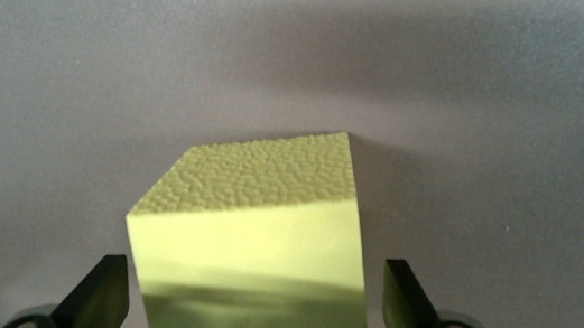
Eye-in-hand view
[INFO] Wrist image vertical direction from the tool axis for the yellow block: up
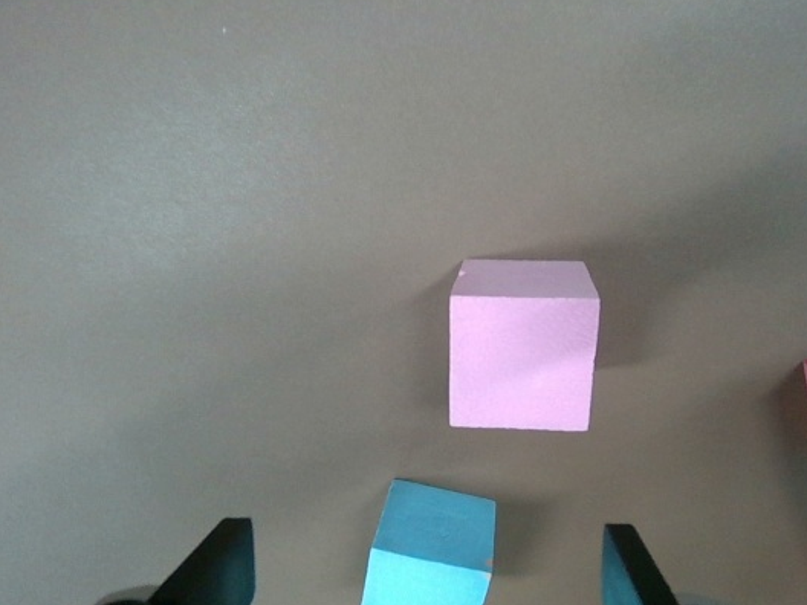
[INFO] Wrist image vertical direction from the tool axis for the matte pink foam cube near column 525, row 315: up
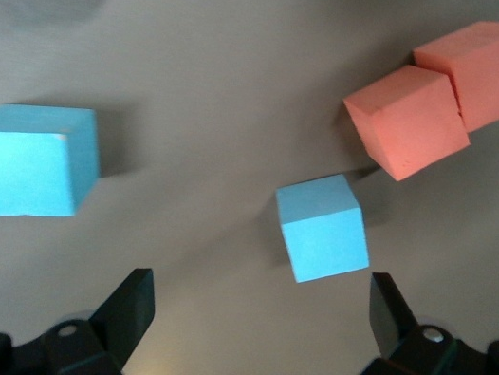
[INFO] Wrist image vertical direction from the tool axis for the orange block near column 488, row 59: up
